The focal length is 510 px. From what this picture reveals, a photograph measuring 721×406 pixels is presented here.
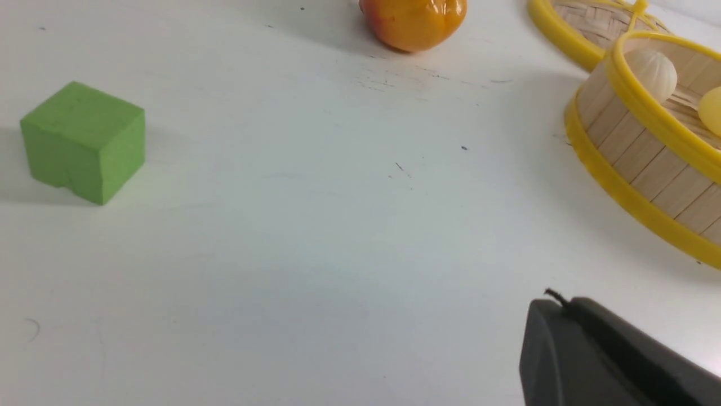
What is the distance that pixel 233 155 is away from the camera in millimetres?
276

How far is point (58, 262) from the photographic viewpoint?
20.6 cm

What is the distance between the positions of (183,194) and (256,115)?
7.8 centimetres

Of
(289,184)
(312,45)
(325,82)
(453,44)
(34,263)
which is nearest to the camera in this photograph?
(34,263)

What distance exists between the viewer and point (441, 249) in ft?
0.910

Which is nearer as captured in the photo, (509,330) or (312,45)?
(509,330)

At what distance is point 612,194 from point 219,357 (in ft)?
0.982

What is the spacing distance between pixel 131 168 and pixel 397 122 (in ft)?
0.570

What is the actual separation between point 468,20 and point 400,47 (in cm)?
13.8

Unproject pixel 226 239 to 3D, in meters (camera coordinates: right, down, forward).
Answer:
(-0.064, 0.014, 0.238)

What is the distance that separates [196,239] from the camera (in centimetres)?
23.3

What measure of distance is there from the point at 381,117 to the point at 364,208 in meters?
0.089

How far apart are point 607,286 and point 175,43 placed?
306 mm

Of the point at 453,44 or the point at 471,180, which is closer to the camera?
the point at 471,180

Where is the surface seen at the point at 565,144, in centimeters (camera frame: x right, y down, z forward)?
(15.7, -5.1, 39.8)

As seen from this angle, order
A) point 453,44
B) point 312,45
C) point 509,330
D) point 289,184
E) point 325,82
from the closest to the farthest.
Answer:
point 509,330, point 289,184, point 325,82, point 312,45, point 453,44

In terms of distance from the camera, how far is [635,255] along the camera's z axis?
0.332 meters

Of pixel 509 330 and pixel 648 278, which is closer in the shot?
pixel 509 330

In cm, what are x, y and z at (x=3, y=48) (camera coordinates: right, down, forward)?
(-19.7, -8.8, 27.7)

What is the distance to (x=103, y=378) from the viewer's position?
182mm

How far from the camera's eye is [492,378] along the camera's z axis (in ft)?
0.763

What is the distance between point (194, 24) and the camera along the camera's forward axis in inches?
13.69

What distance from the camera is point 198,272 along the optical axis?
0.222 m
